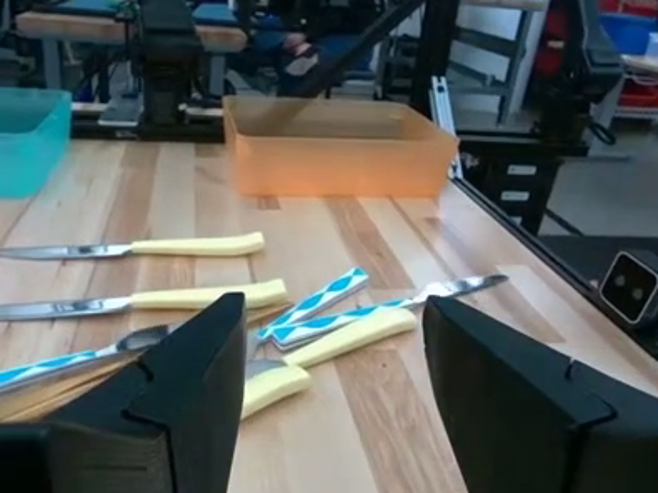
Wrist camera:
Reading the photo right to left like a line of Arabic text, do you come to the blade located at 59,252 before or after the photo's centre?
after
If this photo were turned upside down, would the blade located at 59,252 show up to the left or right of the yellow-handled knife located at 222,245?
right
